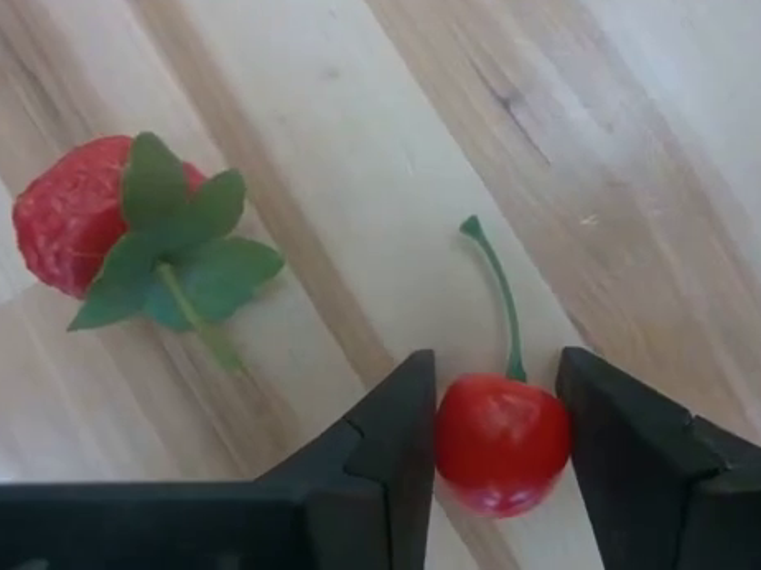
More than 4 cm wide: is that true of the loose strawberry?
no
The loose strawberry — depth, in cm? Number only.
8.5
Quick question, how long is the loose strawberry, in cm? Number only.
2.7
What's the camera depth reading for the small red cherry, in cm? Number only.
8.8
